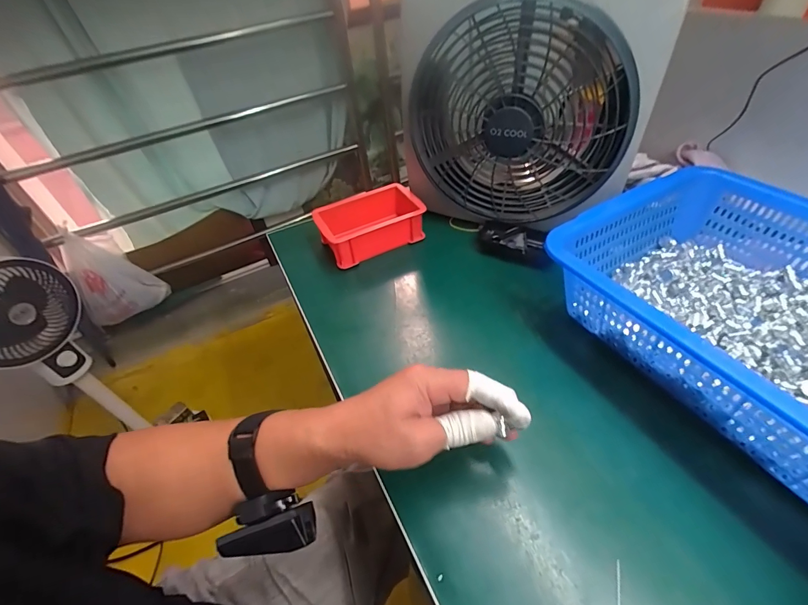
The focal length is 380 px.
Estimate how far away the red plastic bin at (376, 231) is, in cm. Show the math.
Edge pixels: (322, 242), (423, 203)
Real span ≈ 16.1 cm
Span in pixels = sqrt((423 - 322)^2 + (242 - 203)^2) = 108 px
Depth = focal length * real span / span in pixels = 380 * 16.1 / 108 = 56.6 cm
